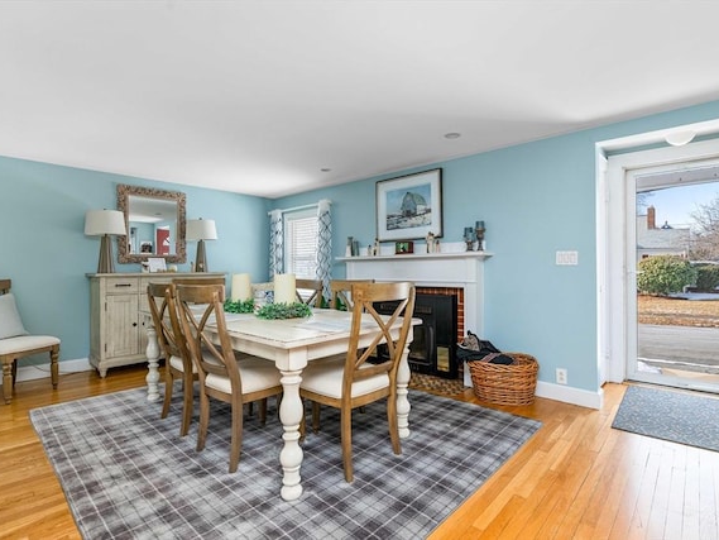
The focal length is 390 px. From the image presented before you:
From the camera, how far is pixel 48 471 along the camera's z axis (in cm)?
213

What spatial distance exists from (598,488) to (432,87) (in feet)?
7.67

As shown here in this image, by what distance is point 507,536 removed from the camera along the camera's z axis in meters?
1.56

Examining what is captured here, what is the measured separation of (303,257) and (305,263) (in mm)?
92

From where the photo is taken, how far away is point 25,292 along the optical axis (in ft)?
12.8

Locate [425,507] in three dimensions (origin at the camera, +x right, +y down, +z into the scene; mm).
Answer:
(292, 1052, 1736)

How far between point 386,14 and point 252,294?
2397 mm

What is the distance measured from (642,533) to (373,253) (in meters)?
3.35

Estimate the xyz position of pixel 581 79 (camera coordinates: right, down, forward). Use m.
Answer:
(1.30, -1.11, 2.27)

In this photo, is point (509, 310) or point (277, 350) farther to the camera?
point (509, 310)

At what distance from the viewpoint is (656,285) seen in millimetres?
3547

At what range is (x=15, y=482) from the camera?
6.63 ft

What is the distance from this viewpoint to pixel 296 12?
1.67 metres

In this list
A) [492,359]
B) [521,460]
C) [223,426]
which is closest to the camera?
[521,460]

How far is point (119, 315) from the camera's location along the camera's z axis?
407 cm

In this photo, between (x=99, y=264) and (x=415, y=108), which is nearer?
(x=415, y=108)

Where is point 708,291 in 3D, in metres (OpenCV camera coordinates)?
(3.01, 0.19, 3.34)

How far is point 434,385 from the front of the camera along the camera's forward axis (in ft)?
11.8

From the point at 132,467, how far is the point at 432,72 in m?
2.71

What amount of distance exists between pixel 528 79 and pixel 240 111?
1870mm

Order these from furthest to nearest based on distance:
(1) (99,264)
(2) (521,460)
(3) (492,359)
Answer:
1. (1) (99,264)
2. (3) (492,359)
3. (2) (521,460)

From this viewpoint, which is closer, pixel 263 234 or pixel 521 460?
pixel 521 460

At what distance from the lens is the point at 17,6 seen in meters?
1.65
